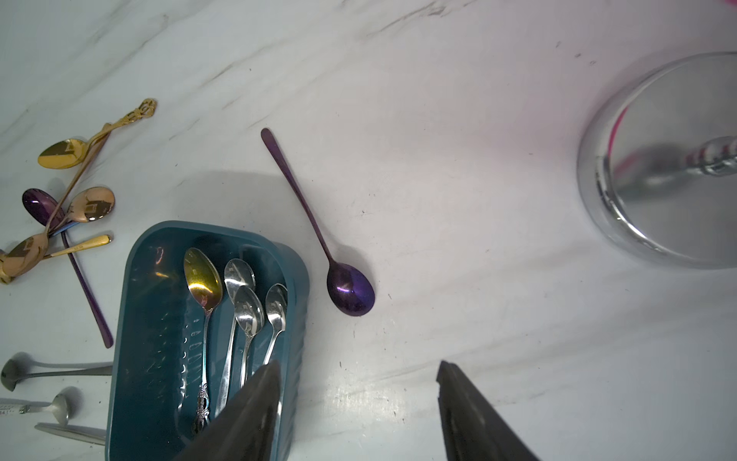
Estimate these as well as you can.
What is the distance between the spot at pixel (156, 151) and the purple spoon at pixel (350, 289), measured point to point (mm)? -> 280mm
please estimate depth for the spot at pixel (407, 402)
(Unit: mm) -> 243mm
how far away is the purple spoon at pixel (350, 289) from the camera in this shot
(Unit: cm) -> 24.0cm
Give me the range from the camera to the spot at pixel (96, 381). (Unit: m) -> 0.320m
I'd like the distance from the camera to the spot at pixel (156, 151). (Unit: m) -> 0.308m
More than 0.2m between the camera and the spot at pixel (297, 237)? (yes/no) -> yes
